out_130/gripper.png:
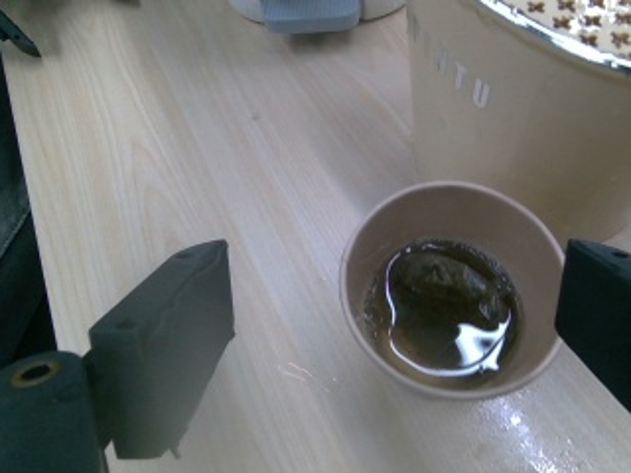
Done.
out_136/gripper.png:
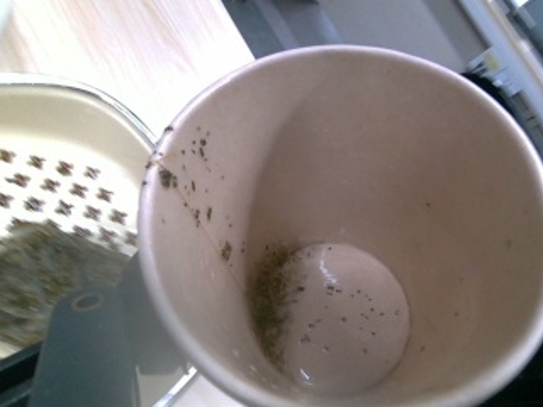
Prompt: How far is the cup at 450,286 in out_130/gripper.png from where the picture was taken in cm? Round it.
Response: In camera coordinates, the cup at 450,286 in out_130/gripper.png has a depth of 17 cm.

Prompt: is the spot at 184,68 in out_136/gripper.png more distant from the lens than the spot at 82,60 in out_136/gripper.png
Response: Yes.

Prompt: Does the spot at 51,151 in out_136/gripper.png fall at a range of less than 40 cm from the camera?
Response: Yes.

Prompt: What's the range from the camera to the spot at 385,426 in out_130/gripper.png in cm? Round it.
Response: The z-distance from the camera to the spot at 385,426 in out_130/gripper.png is 19 cm.

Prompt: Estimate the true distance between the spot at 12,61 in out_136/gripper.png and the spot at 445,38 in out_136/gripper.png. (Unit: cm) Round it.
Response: The vector from the spot at 12,61 in out_136/gripper.png to the spot at 445,38 in out_136/gripper.png has a length of 138 cm.

